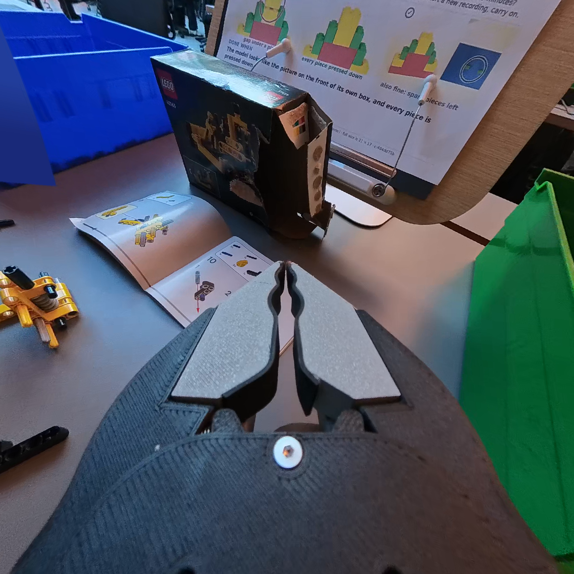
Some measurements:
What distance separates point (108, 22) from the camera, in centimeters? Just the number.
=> 36.9
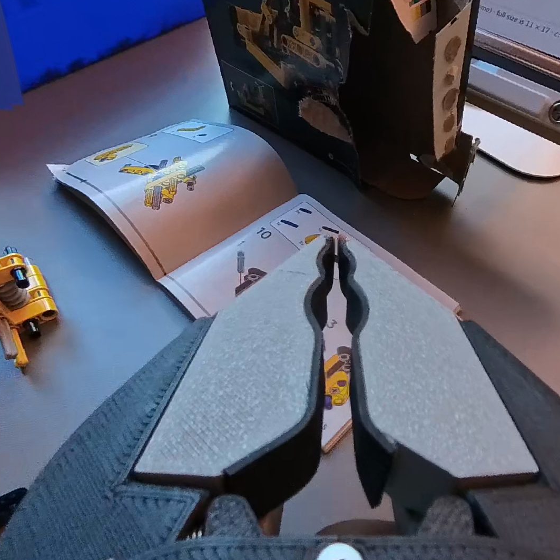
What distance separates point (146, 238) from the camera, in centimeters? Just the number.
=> 22.5
